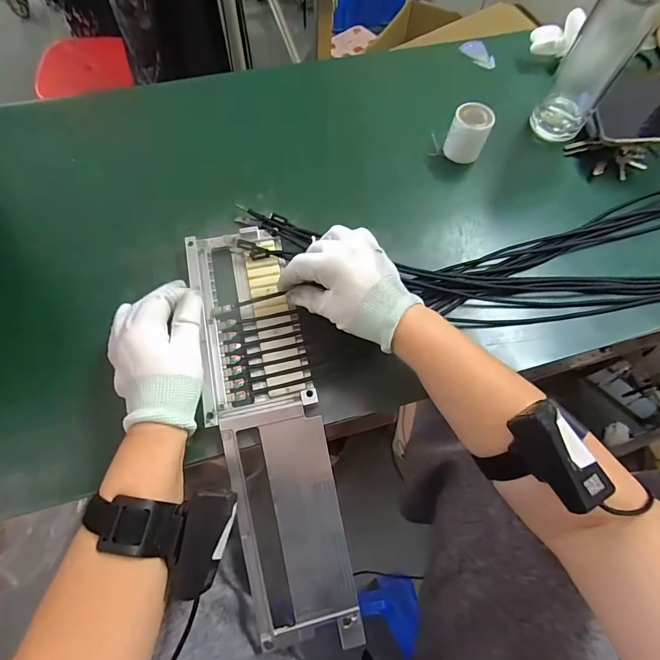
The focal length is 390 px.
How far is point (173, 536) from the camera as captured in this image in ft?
0.937

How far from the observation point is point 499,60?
576 millimetres

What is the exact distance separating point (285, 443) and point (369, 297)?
0.486 ft

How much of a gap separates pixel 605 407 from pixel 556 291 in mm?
941

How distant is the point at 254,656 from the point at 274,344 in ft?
0.886

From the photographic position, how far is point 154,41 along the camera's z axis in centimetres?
84.1

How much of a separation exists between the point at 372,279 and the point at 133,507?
242mm

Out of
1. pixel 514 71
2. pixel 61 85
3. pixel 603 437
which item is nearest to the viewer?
pixel 514 71

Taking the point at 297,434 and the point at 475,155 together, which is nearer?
the point at 297,434

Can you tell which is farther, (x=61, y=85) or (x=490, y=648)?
(x=61, y=85)

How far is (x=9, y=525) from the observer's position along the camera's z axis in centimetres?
61.6

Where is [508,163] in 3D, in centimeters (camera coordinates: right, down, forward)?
(23.3, -21.7, 50.8)

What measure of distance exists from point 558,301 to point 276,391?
32.7cm

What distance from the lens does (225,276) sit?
0.422 m

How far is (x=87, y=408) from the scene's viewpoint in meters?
0.394

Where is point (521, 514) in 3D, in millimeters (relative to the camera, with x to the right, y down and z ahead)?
(157, 151, 327)

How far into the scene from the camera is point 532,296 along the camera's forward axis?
0.436 metres

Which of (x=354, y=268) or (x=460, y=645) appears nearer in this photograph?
(x=354, y=268)

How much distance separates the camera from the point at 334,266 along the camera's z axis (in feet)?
1.075

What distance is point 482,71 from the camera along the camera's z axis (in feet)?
1.865

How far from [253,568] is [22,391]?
0.274 metres

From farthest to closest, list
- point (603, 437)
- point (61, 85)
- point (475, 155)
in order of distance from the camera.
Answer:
1. point (603, 437)
2. point (61, 85)
3. point (475, 155)

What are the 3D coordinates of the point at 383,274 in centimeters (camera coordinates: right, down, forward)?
(4.5, -4.7, 33.5)
